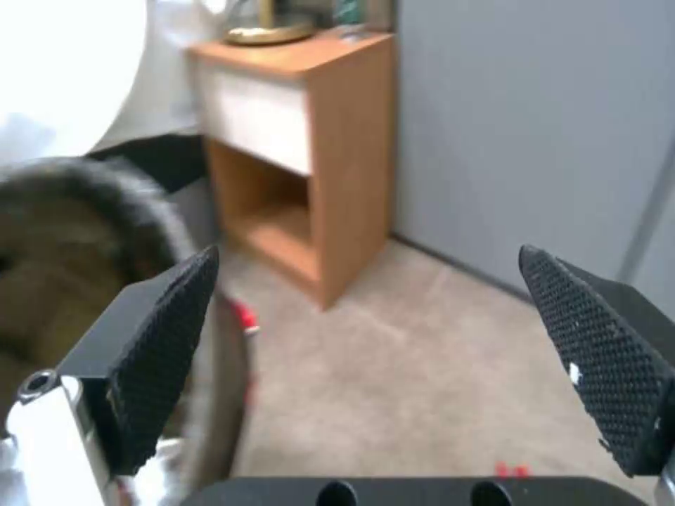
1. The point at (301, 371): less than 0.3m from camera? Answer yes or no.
No
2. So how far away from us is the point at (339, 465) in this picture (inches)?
About 22.4in
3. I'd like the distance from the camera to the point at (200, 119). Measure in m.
About 0.777m
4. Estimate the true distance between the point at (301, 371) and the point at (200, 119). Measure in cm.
About 48.3cm
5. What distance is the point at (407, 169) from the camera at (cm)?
About 88.5cm
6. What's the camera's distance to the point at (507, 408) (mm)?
About 620mm
